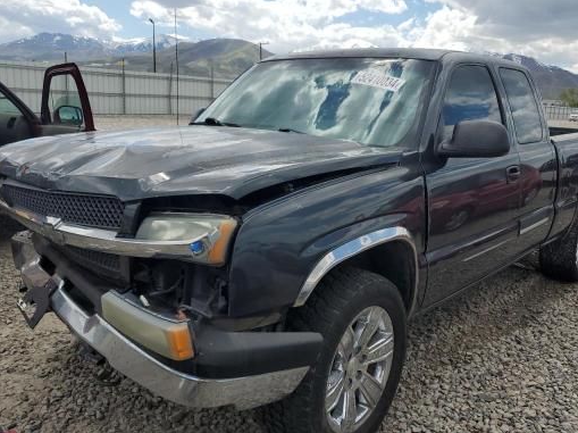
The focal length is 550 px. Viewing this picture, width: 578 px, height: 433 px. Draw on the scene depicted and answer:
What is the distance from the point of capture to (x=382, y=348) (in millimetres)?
2477

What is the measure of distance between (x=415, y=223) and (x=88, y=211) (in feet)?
4.74

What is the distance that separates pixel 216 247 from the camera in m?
1.83

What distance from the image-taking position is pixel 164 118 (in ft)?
106

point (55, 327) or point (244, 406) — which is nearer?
point (244, 406)

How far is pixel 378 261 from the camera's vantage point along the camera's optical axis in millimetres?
2623

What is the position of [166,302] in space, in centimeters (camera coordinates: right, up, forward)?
(-45, -31, 202)

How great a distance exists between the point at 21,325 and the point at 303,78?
8.02 feet

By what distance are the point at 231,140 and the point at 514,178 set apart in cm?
188

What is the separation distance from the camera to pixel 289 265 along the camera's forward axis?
1.97 meters

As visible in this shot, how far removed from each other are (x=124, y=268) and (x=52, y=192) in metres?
0.47

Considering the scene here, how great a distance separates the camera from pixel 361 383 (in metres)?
2.44

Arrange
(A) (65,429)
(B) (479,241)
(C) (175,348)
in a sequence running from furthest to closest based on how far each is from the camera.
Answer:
(B) (479,241), (A) (65,429), (C) (175,348)

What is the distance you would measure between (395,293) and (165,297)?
1.01 metres

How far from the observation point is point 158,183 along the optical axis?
1.96 meters

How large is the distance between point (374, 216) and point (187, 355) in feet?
3.25

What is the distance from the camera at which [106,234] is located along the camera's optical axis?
201cm

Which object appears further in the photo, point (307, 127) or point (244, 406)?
point (307, 127)

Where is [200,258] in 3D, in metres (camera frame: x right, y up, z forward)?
(-0.29, -0.14, 1.83)

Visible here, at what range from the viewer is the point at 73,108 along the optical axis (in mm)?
6133

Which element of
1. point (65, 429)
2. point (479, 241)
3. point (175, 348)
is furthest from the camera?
point (479, 241)

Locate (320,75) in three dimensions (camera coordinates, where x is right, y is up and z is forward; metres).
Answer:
(0.19, 0.86, 3.33)
